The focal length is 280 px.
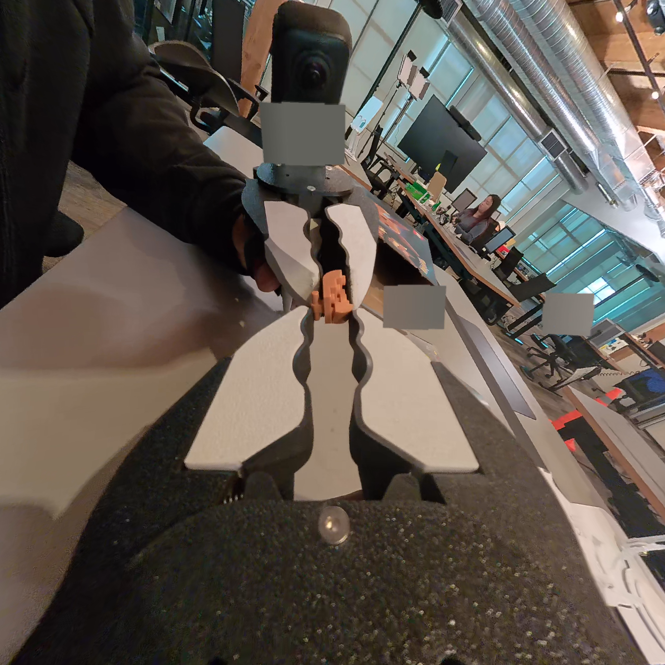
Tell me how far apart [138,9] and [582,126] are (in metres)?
5.974

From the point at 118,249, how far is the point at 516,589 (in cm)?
29.9

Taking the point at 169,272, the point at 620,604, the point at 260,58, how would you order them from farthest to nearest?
the point at 260,58
the point at 620,604
the point at 169,272

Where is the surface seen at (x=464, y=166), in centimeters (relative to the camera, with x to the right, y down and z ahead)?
(231.4, -290.3, 488.7)

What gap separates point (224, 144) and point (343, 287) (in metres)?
0.530

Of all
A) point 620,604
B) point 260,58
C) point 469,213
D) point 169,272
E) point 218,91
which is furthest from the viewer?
point 469,213

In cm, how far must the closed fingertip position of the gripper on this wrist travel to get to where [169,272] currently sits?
18.2

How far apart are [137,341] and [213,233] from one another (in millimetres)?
129

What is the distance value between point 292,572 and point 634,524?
2010 millimetres

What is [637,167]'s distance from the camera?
4.495 meters

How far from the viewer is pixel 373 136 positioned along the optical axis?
160.99 inches

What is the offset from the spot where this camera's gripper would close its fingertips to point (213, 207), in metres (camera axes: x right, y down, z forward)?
(-0.110, -0.106, 0.114)

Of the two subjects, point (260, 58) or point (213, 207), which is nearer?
point (213, 207)

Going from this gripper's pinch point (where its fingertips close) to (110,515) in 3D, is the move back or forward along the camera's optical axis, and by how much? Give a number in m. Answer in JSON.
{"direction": "back", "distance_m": 0.090}

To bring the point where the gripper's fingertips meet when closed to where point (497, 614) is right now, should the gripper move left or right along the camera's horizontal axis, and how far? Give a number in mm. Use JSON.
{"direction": "right", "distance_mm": 24}

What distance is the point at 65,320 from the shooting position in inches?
6.87

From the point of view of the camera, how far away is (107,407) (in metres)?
0.158

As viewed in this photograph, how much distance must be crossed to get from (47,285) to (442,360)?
451 mm

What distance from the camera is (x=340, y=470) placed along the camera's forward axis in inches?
8.56

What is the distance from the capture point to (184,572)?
4.4 cm

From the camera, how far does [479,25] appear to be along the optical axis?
430.6cm

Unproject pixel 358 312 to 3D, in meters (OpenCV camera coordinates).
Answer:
(0.011, -0.009, 0.121)

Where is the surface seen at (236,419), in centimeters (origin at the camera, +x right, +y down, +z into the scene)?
(-2.5, 2.3, 7.3)

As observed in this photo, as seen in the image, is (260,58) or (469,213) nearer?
(260,58)

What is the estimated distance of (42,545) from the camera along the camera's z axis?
0.375ft

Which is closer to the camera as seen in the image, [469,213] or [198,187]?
[198,187]

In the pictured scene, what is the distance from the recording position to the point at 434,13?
245.1cm
